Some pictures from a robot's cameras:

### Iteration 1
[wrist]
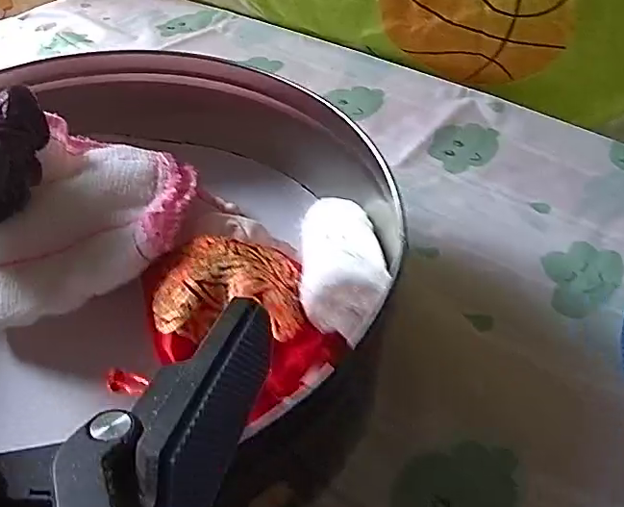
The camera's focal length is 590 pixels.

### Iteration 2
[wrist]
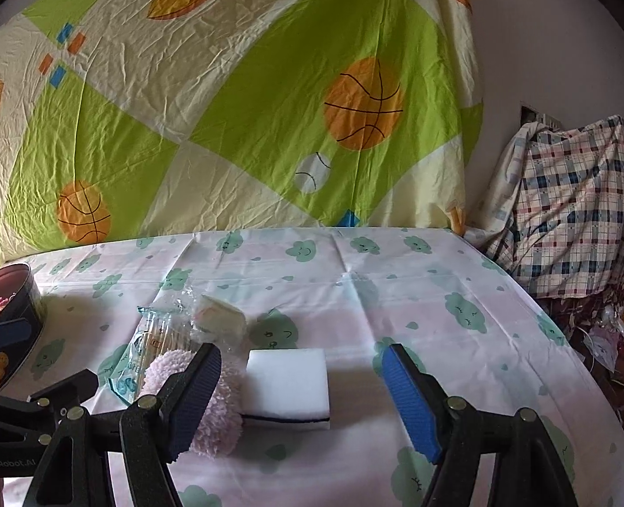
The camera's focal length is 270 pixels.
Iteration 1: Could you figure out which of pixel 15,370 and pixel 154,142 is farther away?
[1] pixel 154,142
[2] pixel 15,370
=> 1
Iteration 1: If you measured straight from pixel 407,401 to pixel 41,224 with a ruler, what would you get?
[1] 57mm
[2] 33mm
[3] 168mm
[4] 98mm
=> 3
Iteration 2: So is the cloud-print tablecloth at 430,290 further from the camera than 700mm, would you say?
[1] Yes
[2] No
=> 2
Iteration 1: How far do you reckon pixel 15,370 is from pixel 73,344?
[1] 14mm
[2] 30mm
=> 2
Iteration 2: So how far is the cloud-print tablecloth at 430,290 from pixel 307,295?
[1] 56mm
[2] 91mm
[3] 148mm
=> 3
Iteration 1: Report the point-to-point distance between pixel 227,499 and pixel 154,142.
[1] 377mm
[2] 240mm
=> 2
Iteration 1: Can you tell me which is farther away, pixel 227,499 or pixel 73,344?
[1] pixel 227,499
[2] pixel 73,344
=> 2
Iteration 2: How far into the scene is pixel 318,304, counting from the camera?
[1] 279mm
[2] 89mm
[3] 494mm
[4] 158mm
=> 1
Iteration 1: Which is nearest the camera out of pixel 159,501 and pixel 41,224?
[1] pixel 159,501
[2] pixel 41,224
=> 1
